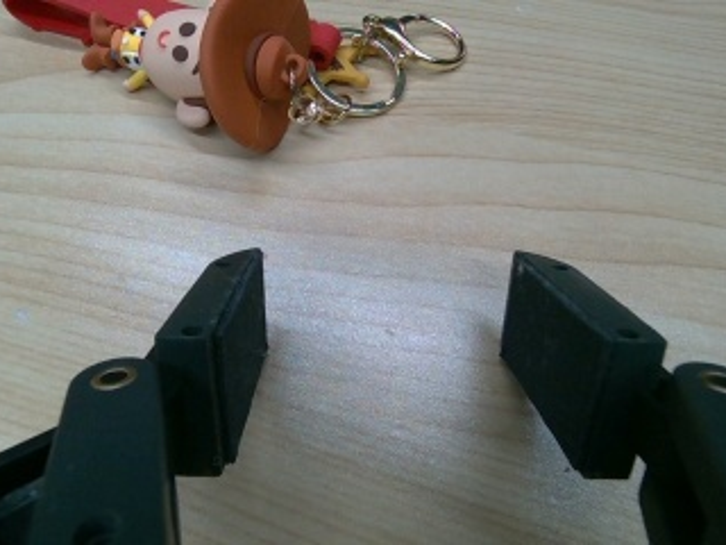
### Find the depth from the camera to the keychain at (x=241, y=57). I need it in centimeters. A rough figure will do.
11 cm

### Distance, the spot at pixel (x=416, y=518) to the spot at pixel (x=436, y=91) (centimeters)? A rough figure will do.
12 cm

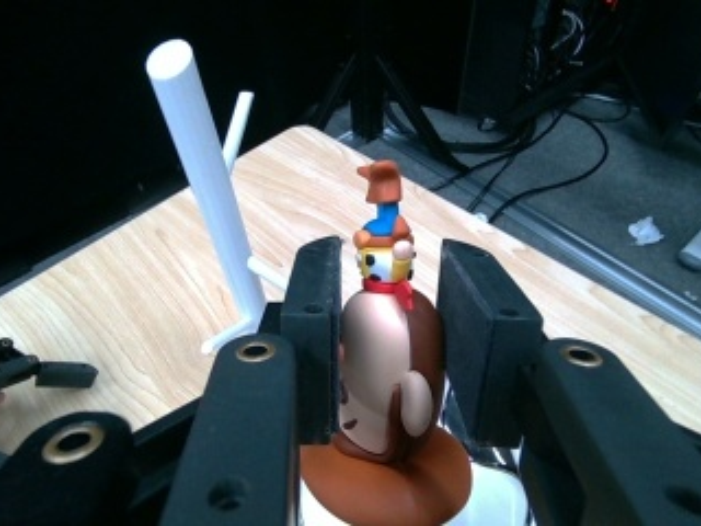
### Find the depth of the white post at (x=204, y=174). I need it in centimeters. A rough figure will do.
23 cm

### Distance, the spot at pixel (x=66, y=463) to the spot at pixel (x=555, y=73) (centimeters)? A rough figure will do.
184 cm

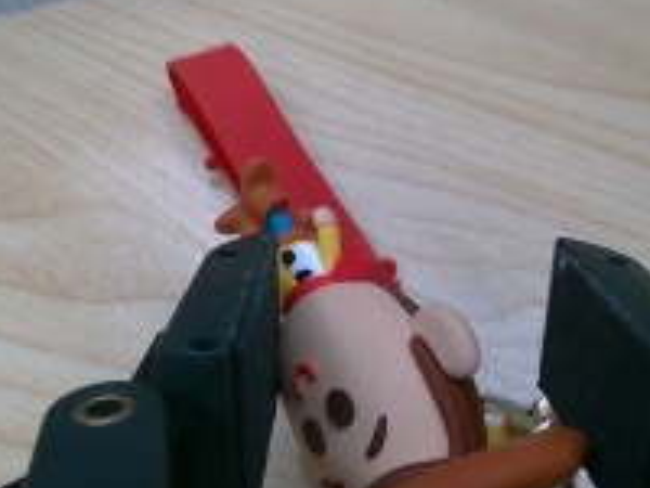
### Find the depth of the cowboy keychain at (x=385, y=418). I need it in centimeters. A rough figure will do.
9 cm

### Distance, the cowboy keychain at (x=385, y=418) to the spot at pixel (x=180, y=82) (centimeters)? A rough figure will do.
10 cm

